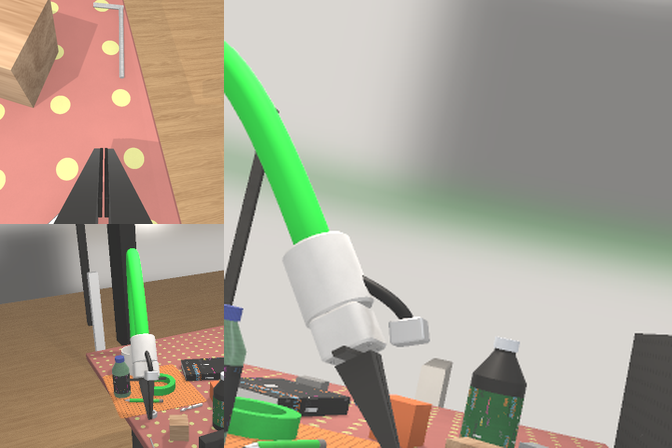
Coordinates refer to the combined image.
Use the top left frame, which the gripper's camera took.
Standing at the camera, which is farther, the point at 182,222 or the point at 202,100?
the point at 202,100

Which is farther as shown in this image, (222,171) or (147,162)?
(222,171)

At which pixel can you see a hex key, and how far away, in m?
(120,32), 0.159 m

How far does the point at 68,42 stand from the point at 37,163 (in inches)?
3.60

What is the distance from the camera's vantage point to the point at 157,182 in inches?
5.04

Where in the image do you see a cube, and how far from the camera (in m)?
[4,47], 0.091 m

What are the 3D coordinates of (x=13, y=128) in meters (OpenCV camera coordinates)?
(-0.062, 0.010, 0.126)

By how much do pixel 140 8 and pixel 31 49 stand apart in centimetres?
109.8

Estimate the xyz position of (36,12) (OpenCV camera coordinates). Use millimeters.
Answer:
(-38, -50, 101)

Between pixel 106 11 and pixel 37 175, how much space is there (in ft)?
0.45

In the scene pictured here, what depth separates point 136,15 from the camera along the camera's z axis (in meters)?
1.04

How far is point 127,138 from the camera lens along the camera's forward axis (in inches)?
5.30

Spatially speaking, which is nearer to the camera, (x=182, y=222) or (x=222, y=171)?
(x=182, y=222)

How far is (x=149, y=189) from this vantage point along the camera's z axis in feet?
0.41

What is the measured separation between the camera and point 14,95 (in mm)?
119

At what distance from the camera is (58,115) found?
0.13 metres

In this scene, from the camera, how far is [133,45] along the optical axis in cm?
16.1

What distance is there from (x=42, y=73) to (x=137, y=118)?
0.07 m

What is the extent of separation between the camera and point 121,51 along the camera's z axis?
153 millimetres
